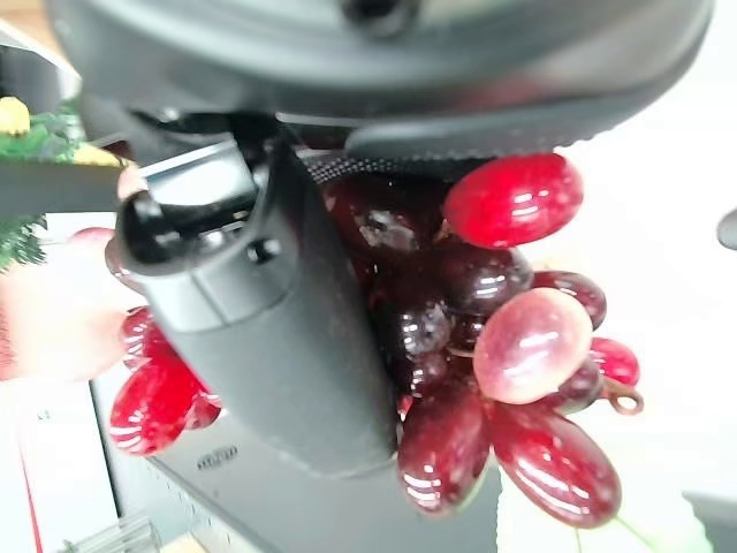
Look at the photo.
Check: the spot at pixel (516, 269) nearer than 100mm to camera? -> Yes
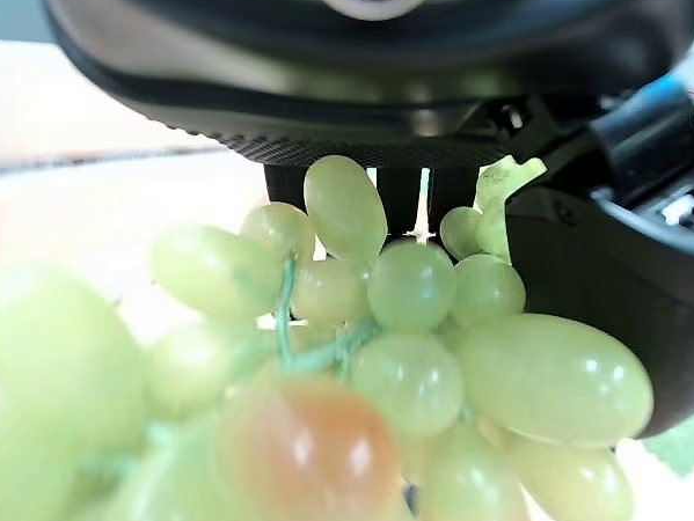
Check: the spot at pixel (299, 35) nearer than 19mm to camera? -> No
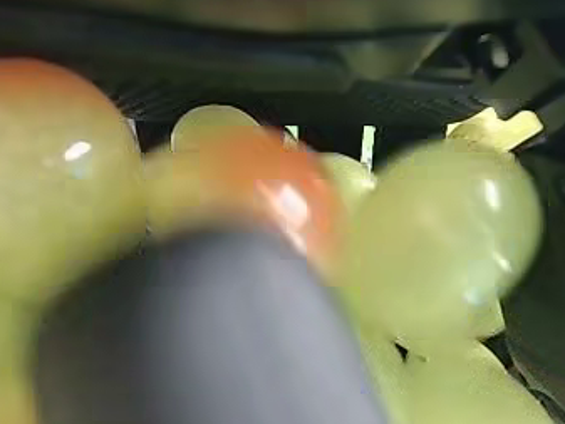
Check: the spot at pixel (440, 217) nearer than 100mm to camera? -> Yes
